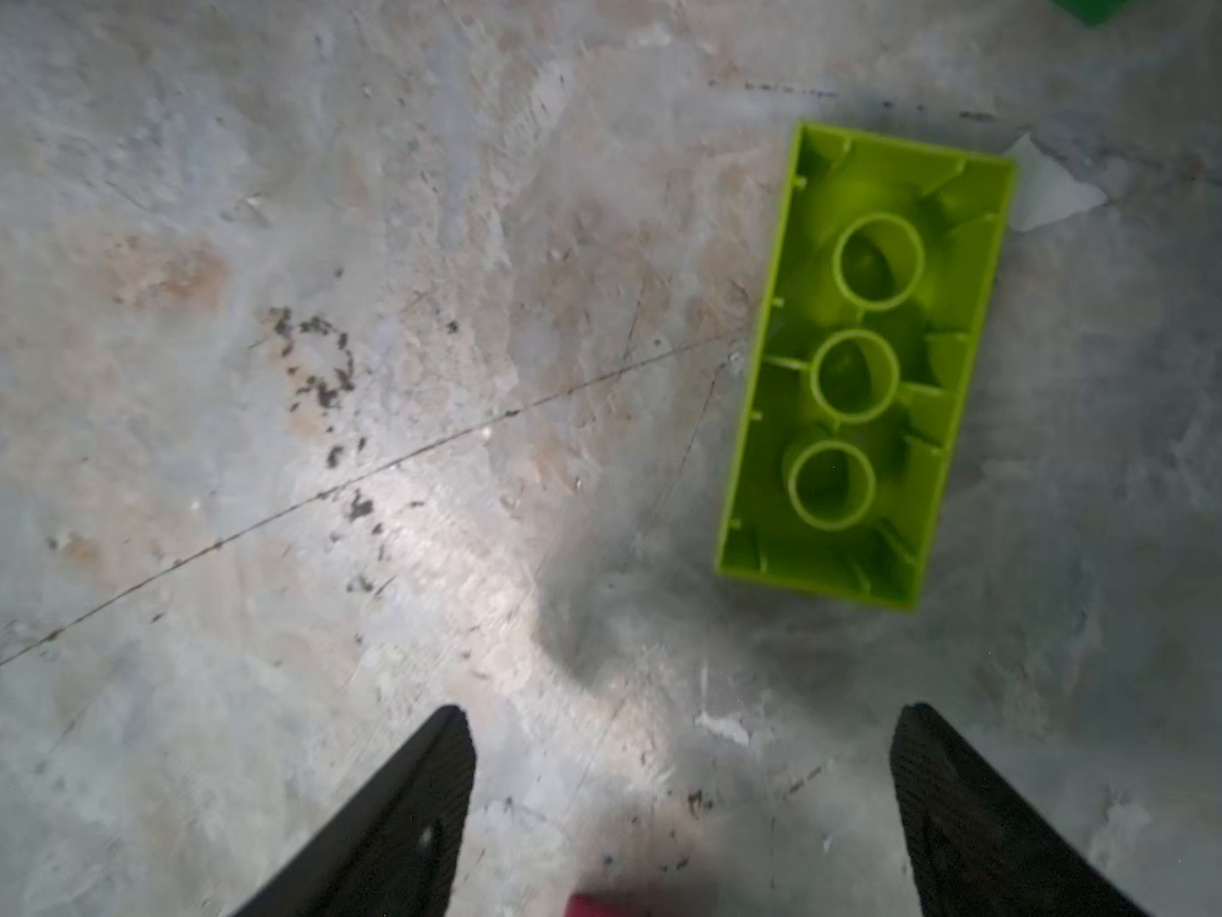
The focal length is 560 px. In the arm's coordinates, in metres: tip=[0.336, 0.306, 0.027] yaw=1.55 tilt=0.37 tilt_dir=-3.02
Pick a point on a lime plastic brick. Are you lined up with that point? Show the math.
Lime plastic brick: at (891, 220)
Spot straight below the gripper: (678, 672)
Offset right in the image ≈ 0.031 m
Offset up in the image ≈ 0.079 m
Image right, in the arm's axes = (cos(yaw), sin(yaw)) = (cos(1.55), sin(1.55)) = (0.021, 1.000)
Image up, in the arm's axes = (-sin(yaw), cos(yaw)) = (-1.000, 0.021)
Move = offset right · image right + offset up · image up = 0.031 · (0.021, 1.000) + 0.079 · (-1.000, 0.021) = (-0.078, 0.033) m
New position = tip + move = (0.336, 0.306) + (-0.078, 0.033) = (0.258, 0.339) m
Length of the move = √((-0.078)² + 0.033²) = 0.085 m
Lined up (within 0.02 m)? 0.085 ≥ 0.02, so no
